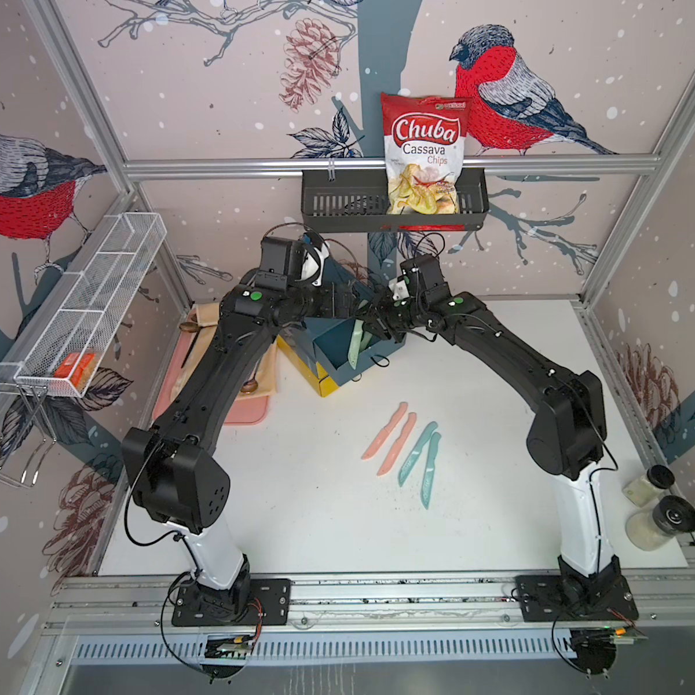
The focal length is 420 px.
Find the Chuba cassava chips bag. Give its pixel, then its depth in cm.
(424, 136), 83.3 cm
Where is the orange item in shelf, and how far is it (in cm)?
(80, 375), 66.8 cm
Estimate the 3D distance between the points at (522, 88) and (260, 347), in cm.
75.9
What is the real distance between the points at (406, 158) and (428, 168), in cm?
5.0
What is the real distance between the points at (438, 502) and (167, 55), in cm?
102.1
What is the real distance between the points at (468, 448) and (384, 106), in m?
0.739
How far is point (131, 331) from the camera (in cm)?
101.0
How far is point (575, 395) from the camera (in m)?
0.590
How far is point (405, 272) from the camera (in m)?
0.735
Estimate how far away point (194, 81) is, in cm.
83.9
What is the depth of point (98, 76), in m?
0.812
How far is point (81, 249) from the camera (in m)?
0.829
